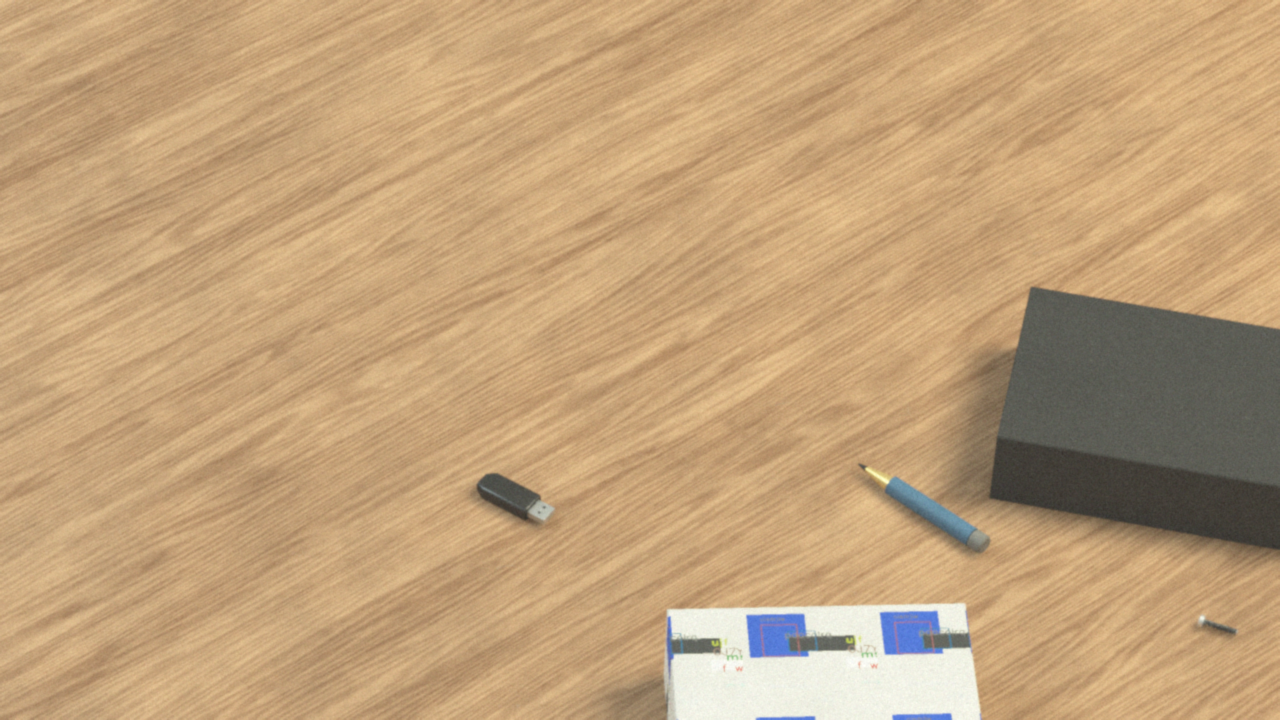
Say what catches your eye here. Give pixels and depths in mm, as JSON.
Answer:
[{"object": "plug", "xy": [513, 498], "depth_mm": 2615}, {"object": "bolt", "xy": [1216, 625], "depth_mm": 2566}]

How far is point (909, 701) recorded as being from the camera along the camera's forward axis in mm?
2449

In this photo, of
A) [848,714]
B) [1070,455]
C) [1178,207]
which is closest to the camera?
[848,714]

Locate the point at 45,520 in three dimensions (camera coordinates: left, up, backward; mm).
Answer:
(353, -95, -2605)

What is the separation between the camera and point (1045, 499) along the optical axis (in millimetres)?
2629

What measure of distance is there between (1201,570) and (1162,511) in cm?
4.2

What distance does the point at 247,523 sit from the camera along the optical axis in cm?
260.8

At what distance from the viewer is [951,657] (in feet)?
8.112

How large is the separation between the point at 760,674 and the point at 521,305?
38.2 centimetres

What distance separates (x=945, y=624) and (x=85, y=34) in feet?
2.555

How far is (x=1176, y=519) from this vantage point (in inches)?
103.01

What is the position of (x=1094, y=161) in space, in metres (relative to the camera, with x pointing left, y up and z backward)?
(-0.295, 0.129, -2.854)

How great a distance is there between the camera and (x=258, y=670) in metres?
2.527

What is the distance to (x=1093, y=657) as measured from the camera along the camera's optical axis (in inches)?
100.50

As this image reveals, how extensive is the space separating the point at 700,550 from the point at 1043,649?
0.212 m

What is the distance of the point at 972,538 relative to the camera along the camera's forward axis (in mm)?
2602

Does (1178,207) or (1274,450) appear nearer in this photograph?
(1274,450)
